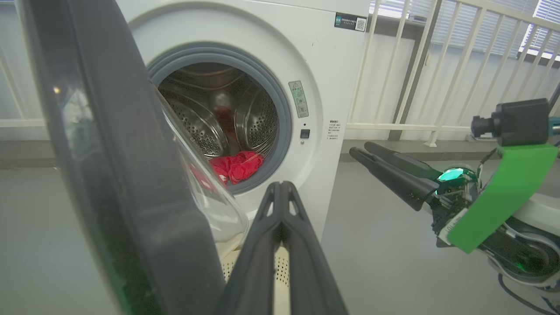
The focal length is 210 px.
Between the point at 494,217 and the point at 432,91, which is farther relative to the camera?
the point at 432,91

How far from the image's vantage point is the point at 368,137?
1831 mm

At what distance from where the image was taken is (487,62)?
1.57 m

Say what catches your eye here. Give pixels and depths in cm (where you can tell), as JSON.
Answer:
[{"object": "machine", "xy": [323, 66], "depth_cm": 43.1}, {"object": "door", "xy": [122, 175]}, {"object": "white railing", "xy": [437, 66], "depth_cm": 152.4}]

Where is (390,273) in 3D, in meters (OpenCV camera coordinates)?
(0.382, 0.364, 0.737)

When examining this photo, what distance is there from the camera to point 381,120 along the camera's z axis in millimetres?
1755

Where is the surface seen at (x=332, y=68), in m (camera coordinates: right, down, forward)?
(0.106, -0.210, 0.437)

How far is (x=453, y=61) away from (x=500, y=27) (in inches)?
15.61

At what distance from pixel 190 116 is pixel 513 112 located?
84.2cm

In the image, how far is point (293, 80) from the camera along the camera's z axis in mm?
449

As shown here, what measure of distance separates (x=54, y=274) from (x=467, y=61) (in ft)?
8.40

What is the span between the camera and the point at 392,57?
4.658 feet

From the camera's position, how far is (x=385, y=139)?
1.89 metres

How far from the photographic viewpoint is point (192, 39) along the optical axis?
1.238ft

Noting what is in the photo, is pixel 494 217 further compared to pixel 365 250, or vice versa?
pixel 365 250

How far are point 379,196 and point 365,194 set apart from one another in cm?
7.3

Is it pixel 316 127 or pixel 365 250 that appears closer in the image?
pixel 316 127

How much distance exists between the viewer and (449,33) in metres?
1.42
